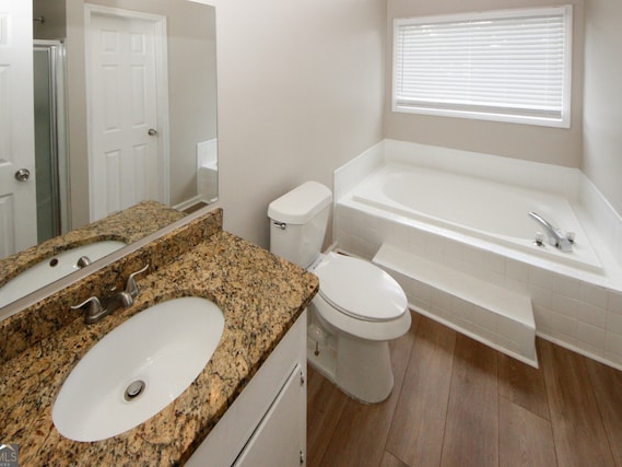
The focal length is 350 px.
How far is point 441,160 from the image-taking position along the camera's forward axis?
10.6 feet

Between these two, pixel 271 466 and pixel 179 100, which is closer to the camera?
pixel 271 466

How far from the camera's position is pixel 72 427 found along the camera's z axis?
0.71 m

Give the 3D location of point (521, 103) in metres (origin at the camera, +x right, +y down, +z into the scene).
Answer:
(1.66, -1.02, 2.82)

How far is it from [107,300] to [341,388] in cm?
119

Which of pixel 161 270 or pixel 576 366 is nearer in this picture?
pixel 161 270

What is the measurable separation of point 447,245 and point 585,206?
3.72ft

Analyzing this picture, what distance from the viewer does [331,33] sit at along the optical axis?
2.21 metres

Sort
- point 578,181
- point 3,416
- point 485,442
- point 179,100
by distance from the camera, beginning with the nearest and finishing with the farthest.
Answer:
point 3,416 < point 179,100 < point 485,442 < point 578,181

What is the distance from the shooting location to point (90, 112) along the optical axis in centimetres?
89

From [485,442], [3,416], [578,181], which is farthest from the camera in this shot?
[578,181]

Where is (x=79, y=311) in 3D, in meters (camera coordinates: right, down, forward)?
(-0.61, 0.20, 0.89)

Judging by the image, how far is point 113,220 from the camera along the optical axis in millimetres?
1026

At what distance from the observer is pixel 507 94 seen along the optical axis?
2873mm

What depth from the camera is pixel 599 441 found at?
1477 mm

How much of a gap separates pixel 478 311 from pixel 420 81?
85.7 inches

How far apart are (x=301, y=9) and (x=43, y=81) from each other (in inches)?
58.6

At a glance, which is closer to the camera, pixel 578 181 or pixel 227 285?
pixel 227 285

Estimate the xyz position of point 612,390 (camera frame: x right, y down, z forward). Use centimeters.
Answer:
(142, 74, 171)

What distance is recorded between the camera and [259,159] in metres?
1.73

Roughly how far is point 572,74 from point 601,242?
4.21 feet

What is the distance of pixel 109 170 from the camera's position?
99cm

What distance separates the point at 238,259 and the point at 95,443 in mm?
666
